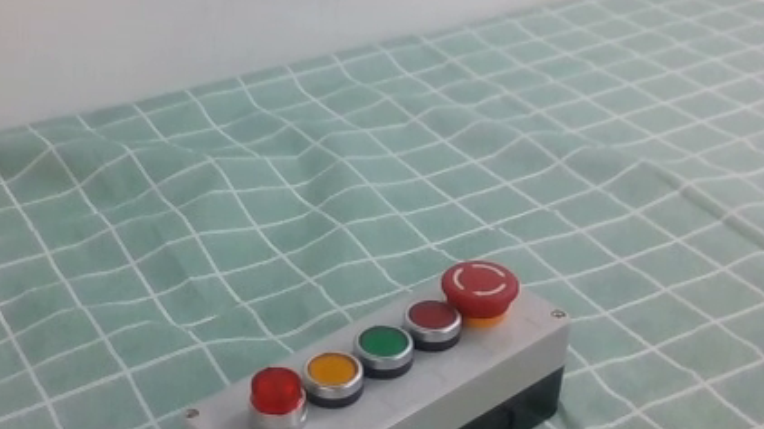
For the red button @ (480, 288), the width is 1.5 inches.
